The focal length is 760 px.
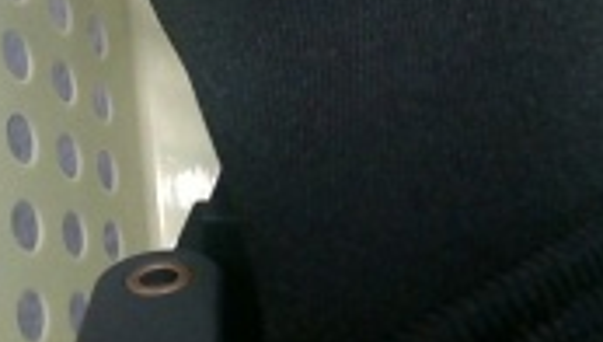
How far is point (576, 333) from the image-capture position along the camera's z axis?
0.209ft

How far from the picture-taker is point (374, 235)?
0.227 feet

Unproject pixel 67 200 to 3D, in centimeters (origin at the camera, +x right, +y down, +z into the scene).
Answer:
(-4.0, 0.5, 13.6)

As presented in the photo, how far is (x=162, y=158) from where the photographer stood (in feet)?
0.592

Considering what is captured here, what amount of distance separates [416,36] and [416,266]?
0.021m

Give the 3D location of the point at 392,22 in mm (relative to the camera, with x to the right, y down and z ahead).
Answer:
(9, -14, 69)

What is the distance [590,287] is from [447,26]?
0.088ft

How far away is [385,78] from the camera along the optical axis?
0.069m

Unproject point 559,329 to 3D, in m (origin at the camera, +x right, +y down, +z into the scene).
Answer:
(0.022, 0.014, 0.064)

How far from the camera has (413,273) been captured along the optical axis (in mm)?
68

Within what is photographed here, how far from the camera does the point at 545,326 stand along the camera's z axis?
0.064 m

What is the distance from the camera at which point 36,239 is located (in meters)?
0.119

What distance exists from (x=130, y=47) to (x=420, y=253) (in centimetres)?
13.0

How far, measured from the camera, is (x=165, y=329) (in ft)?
0.245

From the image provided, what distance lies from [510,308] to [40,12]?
0.106 meters

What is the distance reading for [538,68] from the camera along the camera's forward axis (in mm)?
68
